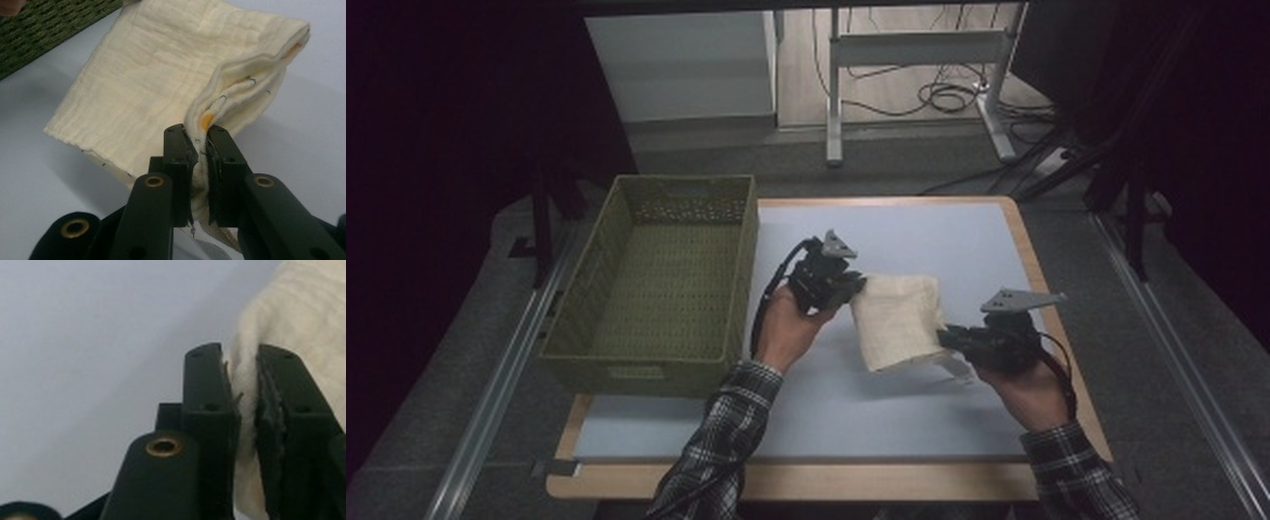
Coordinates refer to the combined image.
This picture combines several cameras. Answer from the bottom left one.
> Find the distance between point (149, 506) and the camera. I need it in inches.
2.5 in.
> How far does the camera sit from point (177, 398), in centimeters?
22.6 cm.
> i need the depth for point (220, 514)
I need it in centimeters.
8.4 cm.
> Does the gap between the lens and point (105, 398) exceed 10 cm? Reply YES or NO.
YES.
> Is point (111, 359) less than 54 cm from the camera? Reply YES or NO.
YES.
